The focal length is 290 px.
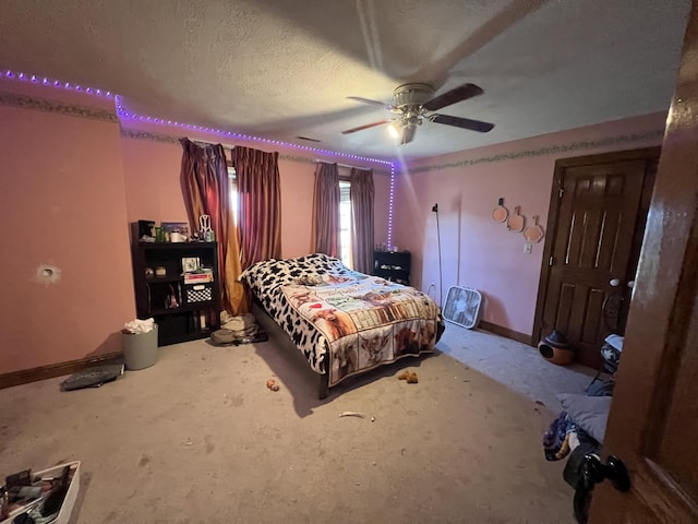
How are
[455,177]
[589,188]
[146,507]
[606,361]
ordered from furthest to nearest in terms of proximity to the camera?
[455,177]
[589,188]
[606,361]
[146,507]

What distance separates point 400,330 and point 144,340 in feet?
7.94

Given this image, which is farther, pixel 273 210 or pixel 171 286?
pixel 273 210

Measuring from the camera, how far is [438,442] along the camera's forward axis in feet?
6.33

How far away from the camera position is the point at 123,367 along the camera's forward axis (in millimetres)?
2645

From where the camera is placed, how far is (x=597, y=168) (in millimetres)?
2887

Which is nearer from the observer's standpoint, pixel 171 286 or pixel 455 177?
pixel 171 286

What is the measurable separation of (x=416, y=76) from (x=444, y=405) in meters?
2.49

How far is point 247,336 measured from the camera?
3406mm

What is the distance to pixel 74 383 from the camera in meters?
2.37

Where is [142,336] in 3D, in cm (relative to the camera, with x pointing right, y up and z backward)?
(-192, -70, -267)

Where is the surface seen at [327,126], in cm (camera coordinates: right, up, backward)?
(-23, 149, -315)

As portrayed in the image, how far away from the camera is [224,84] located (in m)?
2.22

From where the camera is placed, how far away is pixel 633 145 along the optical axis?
104 inches

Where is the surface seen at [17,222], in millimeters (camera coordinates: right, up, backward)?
(-2676, 322, -2320)

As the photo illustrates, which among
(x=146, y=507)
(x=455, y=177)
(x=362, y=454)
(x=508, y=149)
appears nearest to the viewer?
(x=146, y=507)

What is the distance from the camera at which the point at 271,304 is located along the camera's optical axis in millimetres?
3170

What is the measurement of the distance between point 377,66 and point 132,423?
297 cm

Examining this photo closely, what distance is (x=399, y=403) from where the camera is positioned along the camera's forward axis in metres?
2.32

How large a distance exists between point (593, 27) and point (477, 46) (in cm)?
55

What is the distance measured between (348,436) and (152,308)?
2.55m

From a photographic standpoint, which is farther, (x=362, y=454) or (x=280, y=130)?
(x=280, y=130)

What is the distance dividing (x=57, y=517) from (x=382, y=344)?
2.12 m
